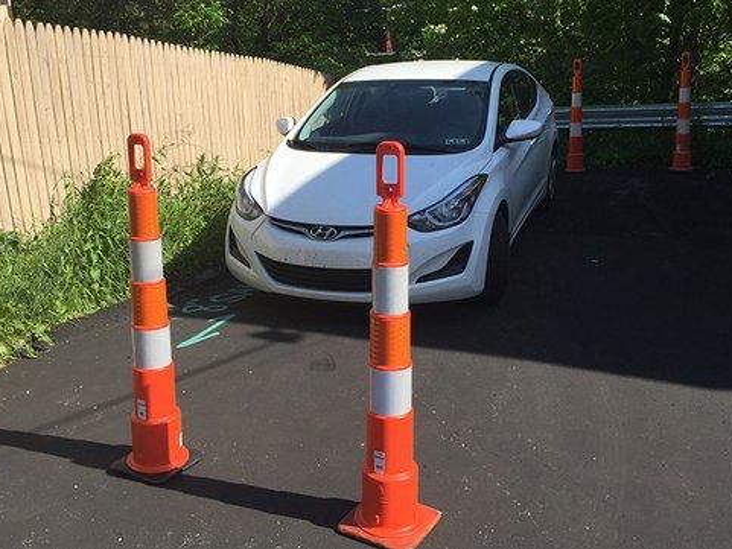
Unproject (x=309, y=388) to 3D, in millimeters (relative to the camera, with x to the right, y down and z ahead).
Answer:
(-308, 623, 4524)

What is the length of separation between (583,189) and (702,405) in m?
5.48

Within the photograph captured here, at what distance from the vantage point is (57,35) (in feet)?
20.4

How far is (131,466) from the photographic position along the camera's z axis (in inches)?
142

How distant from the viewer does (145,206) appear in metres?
3.31

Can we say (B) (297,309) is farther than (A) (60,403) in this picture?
Yes

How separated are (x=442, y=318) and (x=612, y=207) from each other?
3799 mm

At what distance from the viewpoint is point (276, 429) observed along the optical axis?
405 cm

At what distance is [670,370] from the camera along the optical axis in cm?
467

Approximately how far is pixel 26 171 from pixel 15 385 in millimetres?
1984

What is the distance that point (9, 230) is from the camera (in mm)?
5814

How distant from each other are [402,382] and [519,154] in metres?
3.93

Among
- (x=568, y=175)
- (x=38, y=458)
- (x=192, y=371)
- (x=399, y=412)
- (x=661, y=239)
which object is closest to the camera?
(x=399, y=412)

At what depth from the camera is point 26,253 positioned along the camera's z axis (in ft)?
18.7

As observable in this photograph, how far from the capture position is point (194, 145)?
7.61m

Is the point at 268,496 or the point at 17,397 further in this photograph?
the point at 17,397

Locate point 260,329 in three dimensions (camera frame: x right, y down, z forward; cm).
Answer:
(-69, 36, 543)

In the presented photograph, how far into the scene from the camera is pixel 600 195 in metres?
9.12

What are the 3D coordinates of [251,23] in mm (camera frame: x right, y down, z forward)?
(-2529, -5562, 18323)

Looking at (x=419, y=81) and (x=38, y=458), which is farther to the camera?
(x=419, y=81)

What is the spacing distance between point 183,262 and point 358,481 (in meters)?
3.53

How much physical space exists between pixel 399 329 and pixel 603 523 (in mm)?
1160

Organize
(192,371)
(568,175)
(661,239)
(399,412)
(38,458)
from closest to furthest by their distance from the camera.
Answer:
(399,412)
(38,458)
(192,371)
(661,239)
(568,175)
